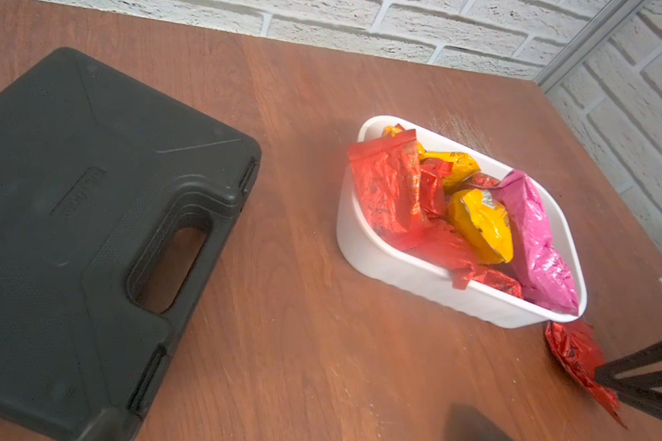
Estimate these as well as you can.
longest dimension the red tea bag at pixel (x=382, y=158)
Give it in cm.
Roughly 9.0 centimetres.
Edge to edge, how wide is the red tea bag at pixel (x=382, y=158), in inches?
Roughly 1.9 inches.
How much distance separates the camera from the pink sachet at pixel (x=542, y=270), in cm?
Roughly 29.4 centimetres.
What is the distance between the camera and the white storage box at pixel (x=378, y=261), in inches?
Roughly 12.0 inches.
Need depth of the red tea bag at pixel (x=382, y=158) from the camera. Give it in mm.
Roughly 286 millimetres.
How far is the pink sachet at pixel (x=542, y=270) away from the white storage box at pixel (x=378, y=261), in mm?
Roughly 135 millimetres.
